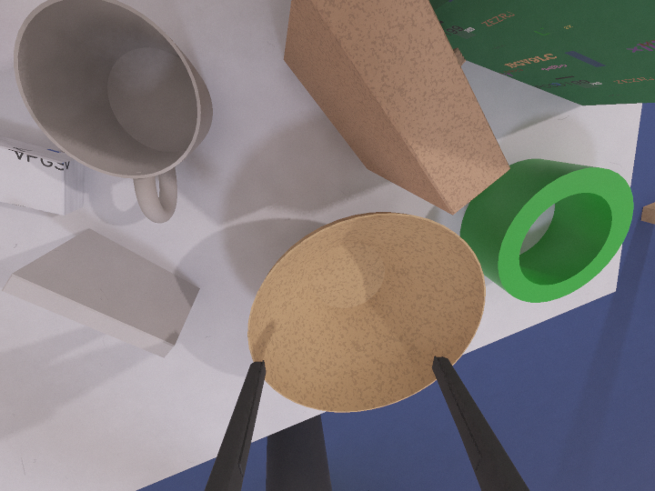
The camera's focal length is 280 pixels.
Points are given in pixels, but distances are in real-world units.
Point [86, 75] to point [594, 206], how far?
roughly 34.7 cm

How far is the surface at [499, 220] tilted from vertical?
roughly 0 degrees

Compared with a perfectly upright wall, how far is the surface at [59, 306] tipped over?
roughly 90 degrees

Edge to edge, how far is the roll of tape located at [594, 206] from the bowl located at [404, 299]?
roughly 3.3 cm

